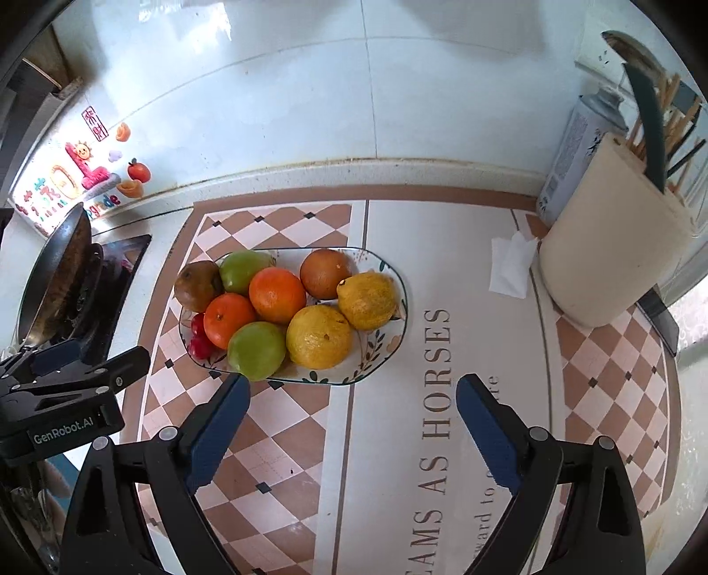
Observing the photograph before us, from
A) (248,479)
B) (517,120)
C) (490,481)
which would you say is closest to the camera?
(490,481)

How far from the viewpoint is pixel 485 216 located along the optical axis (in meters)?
0.349

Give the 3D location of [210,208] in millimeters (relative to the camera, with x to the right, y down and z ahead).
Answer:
(-254, -164, 424)

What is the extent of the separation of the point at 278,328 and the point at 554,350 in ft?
1.011

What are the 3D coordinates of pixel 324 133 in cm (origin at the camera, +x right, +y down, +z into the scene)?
(-4.0, -23.1, 32.8)

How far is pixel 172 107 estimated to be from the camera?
10.12 inches

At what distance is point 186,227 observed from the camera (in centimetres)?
41.4

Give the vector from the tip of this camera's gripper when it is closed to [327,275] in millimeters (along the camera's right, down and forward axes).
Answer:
(-26, -61, 137)

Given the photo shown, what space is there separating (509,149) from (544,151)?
0.062 m

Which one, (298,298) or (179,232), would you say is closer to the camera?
(298,298)

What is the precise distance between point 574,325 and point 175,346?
0.522 m

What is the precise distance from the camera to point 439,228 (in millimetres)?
347

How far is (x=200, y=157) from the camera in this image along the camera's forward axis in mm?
355

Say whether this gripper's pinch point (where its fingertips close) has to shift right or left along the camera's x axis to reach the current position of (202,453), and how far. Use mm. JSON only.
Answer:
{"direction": "left", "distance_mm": 50}

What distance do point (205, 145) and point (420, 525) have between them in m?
0.568

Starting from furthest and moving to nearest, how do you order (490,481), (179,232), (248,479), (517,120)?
(179,232), (517,120), (248,479), (490,481)

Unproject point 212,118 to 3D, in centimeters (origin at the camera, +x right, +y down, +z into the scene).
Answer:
(-20.2, -26.2, 29.0)

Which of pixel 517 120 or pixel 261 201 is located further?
pixel 261 201

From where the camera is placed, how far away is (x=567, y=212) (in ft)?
0.763

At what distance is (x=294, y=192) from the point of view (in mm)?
407

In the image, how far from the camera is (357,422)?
0.253 m

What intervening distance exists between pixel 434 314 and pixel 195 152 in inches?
17.08

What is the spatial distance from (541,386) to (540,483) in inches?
9.89

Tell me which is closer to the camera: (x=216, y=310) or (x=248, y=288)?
(x=216, y=310)

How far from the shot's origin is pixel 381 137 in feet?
1.079

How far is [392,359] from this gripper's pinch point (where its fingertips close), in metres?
0.155

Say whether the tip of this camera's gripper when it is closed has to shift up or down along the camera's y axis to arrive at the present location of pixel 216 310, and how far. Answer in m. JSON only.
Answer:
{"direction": "up", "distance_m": 0.027}
